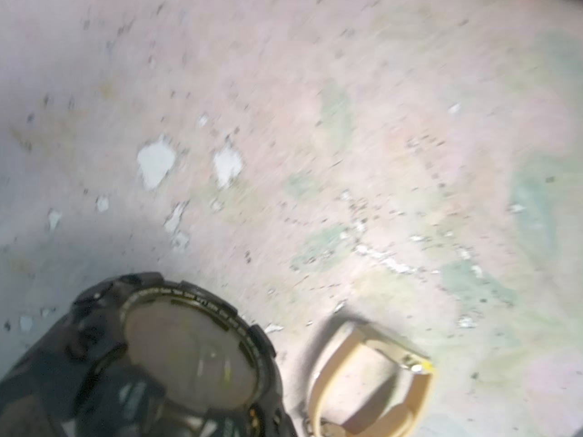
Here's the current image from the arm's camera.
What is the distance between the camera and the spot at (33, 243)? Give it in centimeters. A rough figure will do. Approximately 13 cm.
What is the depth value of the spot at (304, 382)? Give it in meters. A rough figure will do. Maybe 0.15 m.
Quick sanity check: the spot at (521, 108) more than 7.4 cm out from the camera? Yep
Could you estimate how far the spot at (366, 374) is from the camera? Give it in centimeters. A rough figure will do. Looks like 16 cm.
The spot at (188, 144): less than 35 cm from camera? Yep
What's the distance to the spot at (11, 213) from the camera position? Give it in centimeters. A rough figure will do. Approximately 13 cm.
